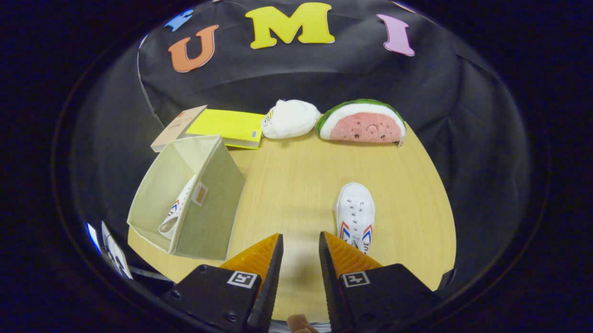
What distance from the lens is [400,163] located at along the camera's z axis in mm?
404

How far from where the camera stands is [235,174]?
342 millimetres

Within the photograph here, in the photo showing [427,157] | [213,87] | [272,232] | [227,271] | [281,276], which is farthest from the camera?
[213,87]

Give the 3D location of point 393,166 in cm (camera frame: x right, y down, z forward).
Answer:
(28.9, -0.3, 39.6)

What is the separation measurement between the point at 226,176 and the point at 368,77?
0.687 m

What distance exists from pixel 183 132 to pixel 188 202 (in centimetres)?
37.6

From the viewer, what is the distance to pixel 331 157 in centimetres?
43.7

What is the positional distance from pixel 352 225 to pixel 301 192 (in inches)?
6.11

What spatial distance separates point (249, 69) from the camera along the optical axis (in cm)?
50.4

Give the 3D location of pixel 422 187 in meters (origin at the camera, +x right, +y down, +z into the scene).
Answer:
(0.367, 0.065, 0.333)

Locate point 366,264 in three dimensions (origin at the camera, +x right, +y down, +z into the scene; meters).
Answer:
(0.046, 0.076, 0.075)

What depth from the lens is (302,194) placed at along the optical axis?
0.356 meters

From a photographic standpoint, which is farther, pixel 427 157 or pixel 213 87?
pixel 213 87

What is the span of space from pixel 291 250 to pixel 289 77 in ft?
2.244

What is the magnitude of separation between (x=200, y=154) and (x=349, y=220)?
378mm

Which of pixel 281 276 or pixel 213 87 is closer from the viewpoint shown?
pixel 281 276

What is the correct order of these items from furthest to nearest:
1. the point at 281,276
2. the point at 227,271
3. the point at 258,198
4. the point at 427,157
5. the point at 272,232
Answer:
the point at 427,157, the point at 258,198, the point at 272,232, the point at 281,276, the point at 227,271

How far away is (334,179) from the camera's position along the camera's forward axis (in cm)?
37.9

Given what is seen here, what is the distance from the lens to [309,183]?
0.377 meters

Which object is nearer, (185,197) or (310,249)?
(310,249)

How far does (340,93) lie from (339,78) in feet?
0.286

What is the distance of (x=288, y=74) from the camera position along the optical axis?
53.5cm

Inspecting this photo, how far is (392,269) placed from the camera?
0.055m
